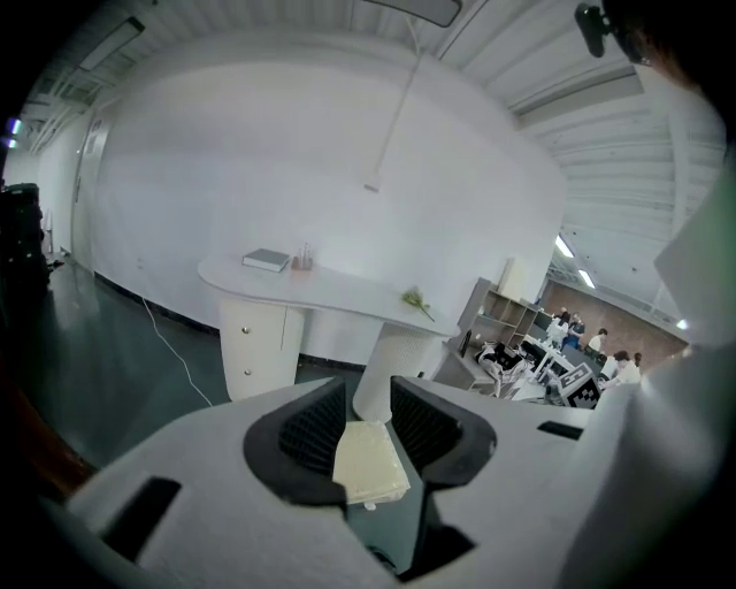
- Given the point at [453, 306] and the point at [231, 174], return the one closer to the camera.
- the point at [231, 174]
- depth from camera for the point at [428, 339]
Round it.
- 76 centimeters
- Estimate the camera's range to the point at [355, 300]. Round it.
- 69 centimeters
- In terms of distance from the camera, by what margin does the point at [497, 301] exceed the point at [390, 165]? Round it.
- 46 centimeters
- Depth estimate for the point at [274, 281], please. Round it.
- 61 centimeters
